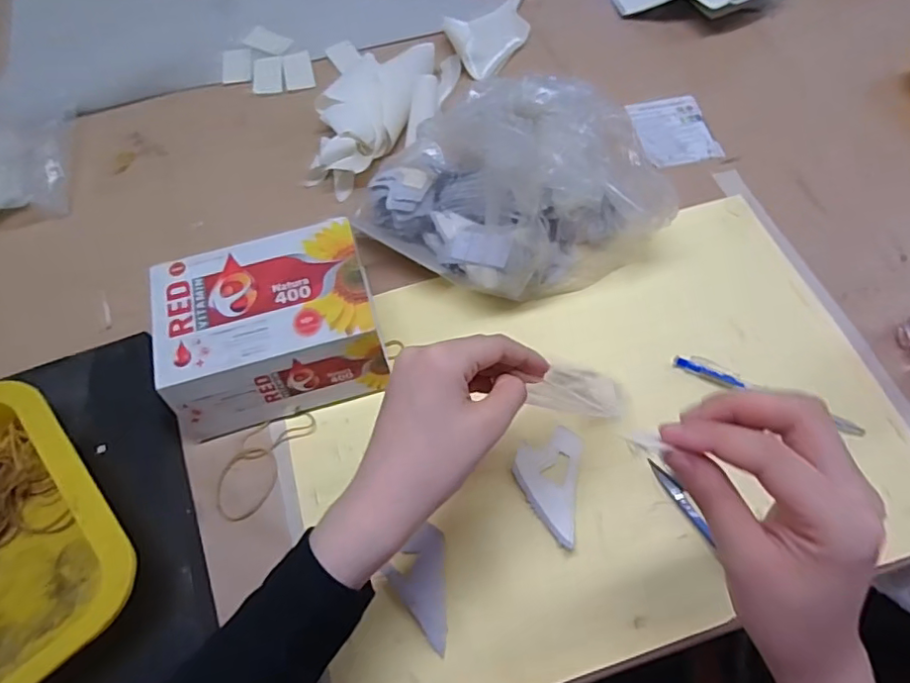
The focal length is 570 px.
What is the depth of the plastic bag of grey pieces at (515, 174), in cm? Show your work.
Opposite edges: (356, 211), (678, 211)
True size ≈ 26.2 cm
Size in the image = 678 - 356 = 322 px
Depth = focal length * true size / size in the image = 570 * 26.2 / 322 = 46.4 cm
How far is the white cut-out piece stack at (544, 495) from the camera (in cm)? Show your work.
Opposite edges: (566, 428), (559, 545)
True size ≈ 8.5 cm
Size in the image = sqrt((566 - 559)^2 + (545 - 428)^2) = 117 px
Depth = focal length * true size / size in the image = 570 * 8.5 / 117 = 41.4 cm
